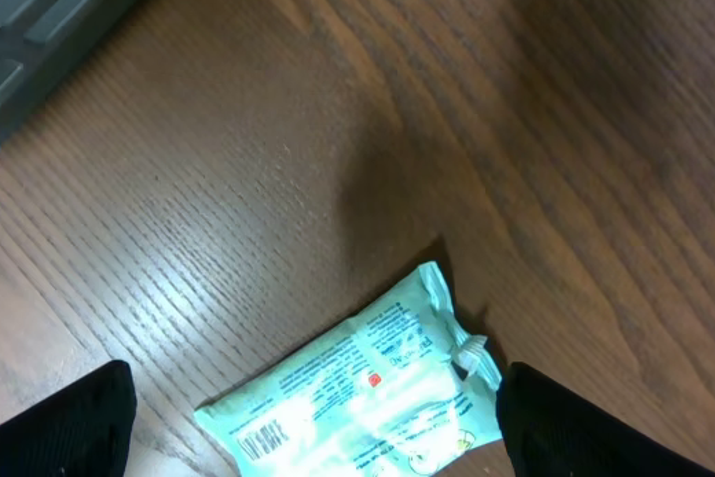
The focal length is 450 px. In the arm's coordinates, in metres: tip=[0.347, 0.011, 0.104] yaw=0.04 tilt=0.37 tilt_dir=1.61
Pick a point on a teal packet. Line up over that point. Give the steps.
Teal packet: pixel (362, 408)
Where the gripper would land: (311, 281)
Offset right in the picture ≈ 0.023 m
Offset up in the picture ≈ -0.053 m
Picture right, in the arm's axes = (cos(yaw), sin(yaw)) = (cos(0.04), sin(0.04)) = (0.999, 0.040)
Picture up, in the arm's axes = (-sin(yaw), cos(yaw)) = (-0.040, 0.999)
Move = offset right · picture right + offset up · picture up = 0.023 · (0.999, 0.040) + (-0.053) · (-0.040, 0.999) = (0.025, -0.052) m
Target = tip + move = (0.347, 0.011) + (0.025, -0.052) = (0.372, -0.041) m
Distance to move = √(0.025² + (-0.052)²) = 0.058 m
Lined up before the move (within 0.02 m)? 0.058 ≥ 0.02, so no
